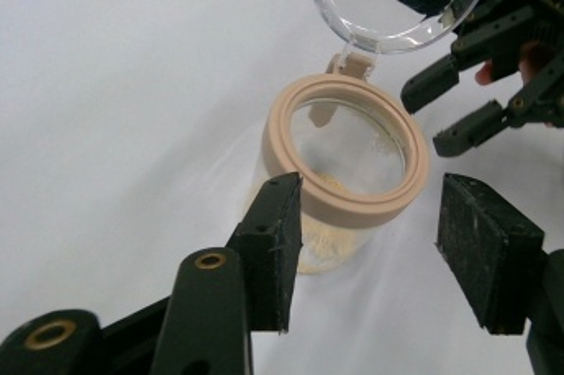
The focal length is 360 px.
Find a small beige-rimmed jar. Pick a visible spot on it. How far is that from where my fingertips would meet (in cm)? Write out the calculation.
Where the fingertips would meet: pixel (367, 203), depth ≈ 11.2 cm
Small beige-rimmed jar: pixel (341, 120), depth ≈ 19.6 cm
Forward = object depth − fingertip depth = 19.6 − 11.2 = 8.4 cm
Right of the fingertips ≈ -0.7 cm
Down from the fingertips ≈ -4.4 cm
Distance = √(forward² + right² + down²) = √(8.4² + (-0.7)² + (-4.4)²) = 9.5 cm
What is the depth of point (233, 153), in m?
0.247
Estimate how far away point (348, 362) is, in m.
0.207
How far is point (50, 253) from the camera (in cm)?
18.4
